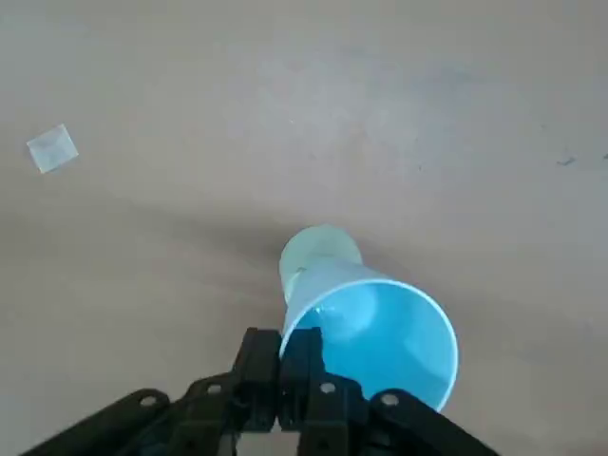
Query: How far is the spot at (587,221) from me, looking through this camera in meters? Just the number.
Result: 0.324
Query: What's the distance to the spot at (370,168) from the camera position in meters? Just the number.
Result: 0.323
Query: Work out how far the spot at (119,23) is from the spot at (173,171). Measure in meters. Just the number.
Result: 0.132
Query: What's the distance from my viewpoint to the spot at (54,123) in meters? Just the number.
Result: 0.327
